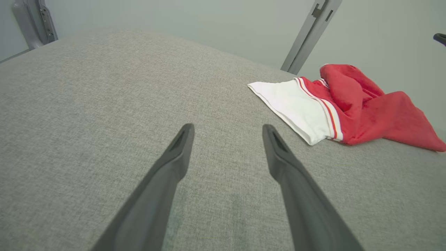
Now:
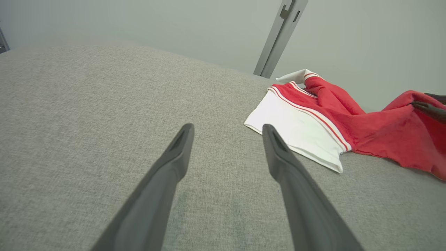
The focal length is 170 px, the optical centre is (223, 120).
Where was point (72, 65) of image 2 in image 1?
[127, 51]
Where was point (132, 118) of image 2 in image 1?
[182, 99]
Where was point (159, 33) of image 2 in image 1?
[192, 27]
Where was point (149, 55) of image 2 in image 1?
[189, 47]
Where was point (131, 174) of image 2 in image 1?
hidden
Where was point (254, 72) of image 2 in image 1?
[280, 70]
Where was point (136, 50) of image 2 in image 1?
[177, 41]
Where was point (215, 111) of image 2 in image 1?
[251, 99]
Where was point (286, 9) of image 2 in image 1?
[319, 8]
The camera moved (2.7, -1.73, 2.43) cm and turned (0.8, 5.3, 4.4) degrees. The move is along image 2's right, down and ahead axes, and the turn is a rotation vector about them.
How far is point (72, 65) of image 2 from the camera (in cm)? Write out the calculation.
Same point in image 1: (127, 51)
Lens distortion: too large to triangulate
Estimated depth ≈ 23.3 cm
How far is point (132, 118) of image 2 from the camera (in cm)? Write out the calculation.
Same point in image 1: (182, 99)
Lens distortion: small
With the camera's turn undone = (182, 99) rotated by (-0.8, -5.3, -4.4) degrees = (164, 105)
Parallax in x = 164 - 132 = 32 px
Pixels from centre = 164 - 223 = -59 px
Depth = (focal length * move right - pixels from centre * move ahead) / parallax = (170 * 2.7 - (-59) * 2.43) / 32 = (459 - (-143.37)) / 32 = 602.37 / 32 = 18.8 cm
